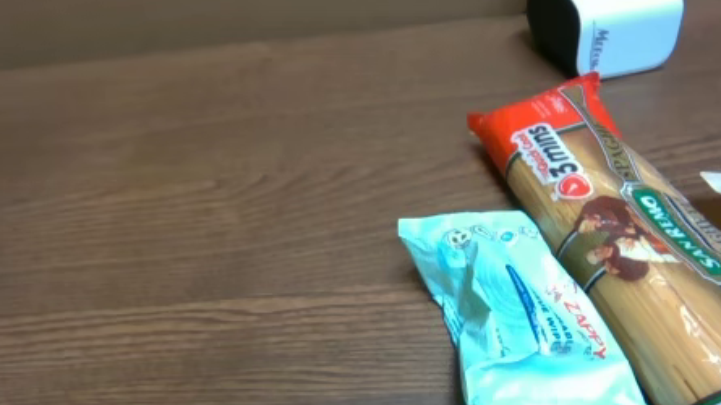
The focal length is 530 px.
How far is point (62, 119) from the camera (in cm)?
49.7
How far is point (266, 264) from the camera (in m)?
0.330
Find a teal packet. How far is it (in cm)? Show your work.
Location: (545, 366)
Edge pixels: (458, 348), (588, 297)
Size in pixels = √((588 − 458)² + (348 − 297)²) = 140 px
Actual size ≈ 6.7 cm
Distance = focal length × actual size / size in pixels = 530 × 6.7 / 140 = 25.4 cm
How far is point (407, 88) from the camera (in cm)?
47.1
